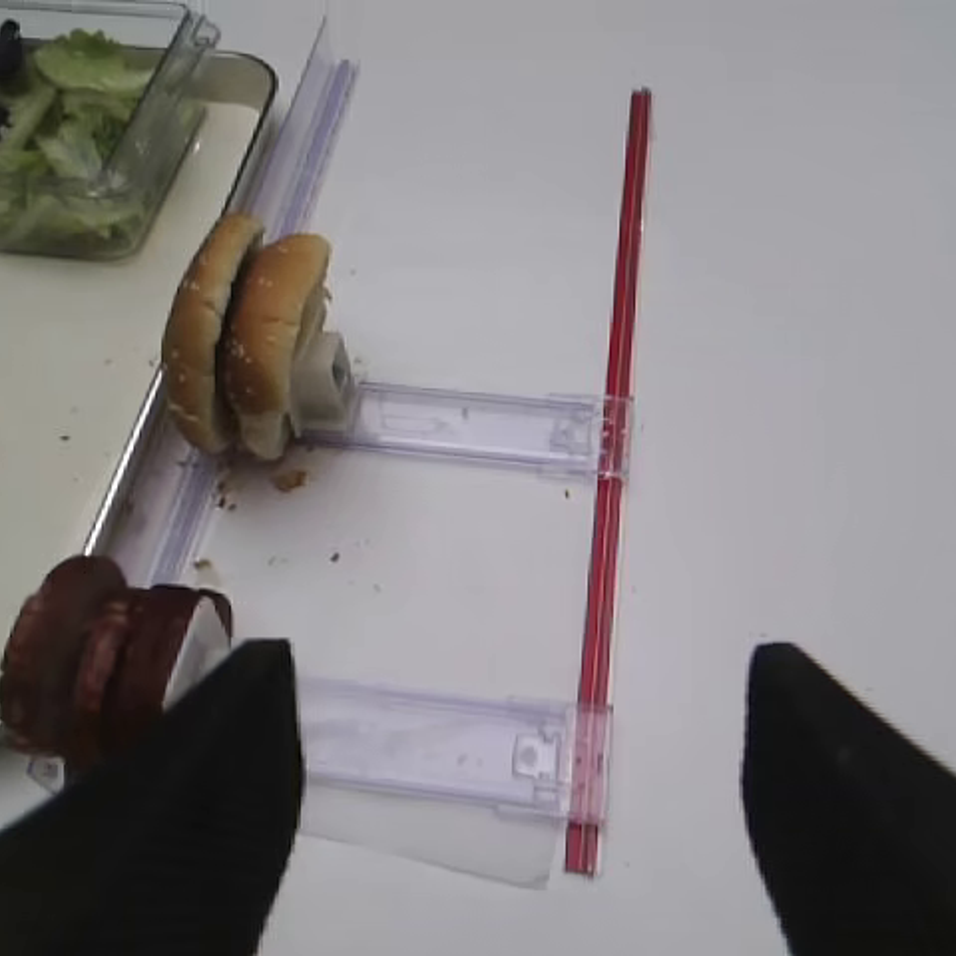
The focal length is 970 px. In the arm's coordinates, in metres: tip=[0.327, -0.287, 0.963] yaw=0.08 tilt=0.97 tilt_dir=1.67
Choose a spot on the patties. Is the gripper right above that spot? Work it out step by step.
Patties: at (90, 648)
Spot straight below the gripper: (534, 948)
Offset right in the image ≈ -0.132 m
Offset up in the image ≈ 0.074 m
Image right, in the arm's axes = (cos(yaw), sin(yaw)) = (cos(0.08), sin(0.08)) = (0.997, 0.080)
Image up, in the arm's axes = (-sin(yaw), cos(yaw)) = (-0.080, 0.997)
Move = offset right · image right + offset up · image up = -0.132 · (0.997, 0.080) + 0.074 · (-0.080, 0.997) = (-0.138, 0.063) m
Goal = tip + move = (0.327, -0.287) + (-0.138, 0.063) = (0.189, -0.224) m
Length of the move = √((-0.138)² + 0.063²) = 0.152 m
Lined up (within 0.02 m)? 0.152 ≥ 0.02, so no
